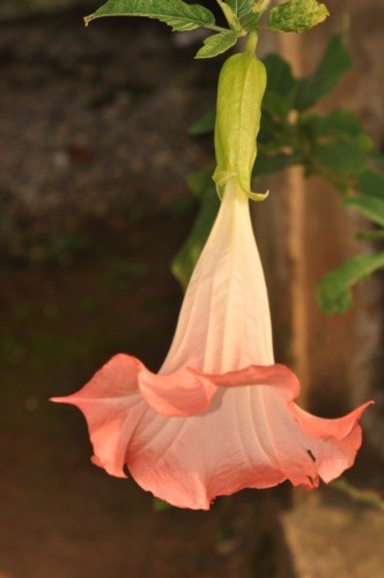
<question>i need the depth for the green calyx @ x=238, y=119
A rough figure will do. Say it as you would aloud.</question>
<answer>Thirty-five inches.</answer>
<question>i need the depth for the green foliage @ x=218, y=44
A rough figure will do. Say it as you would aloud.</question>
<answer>Thirty-three inches.</answer>
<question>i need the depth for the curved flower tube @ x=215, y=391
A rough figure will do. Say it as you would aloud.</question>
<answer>Thirty-five inches.</answer>
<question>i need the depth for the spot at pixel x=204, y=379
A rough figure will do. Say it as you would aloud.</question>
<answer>Thirty-one inches.</answer>
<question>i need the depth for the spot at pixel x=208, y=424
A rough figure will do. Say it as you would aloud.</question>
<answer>Thirty-five inches.</answer>
